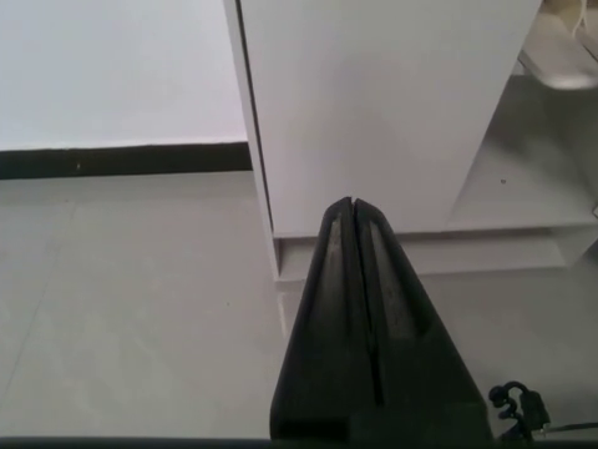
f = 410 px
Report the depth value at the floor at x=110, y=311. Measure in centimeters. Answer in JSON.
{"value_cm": 52.9}

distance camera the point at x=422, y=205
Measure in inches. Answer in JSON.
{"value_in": 16.8}

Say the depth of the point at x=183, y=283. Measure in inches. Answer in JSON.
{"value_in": 21.6}

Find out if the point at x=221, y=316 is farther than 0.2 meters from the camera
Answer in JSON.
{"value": true}

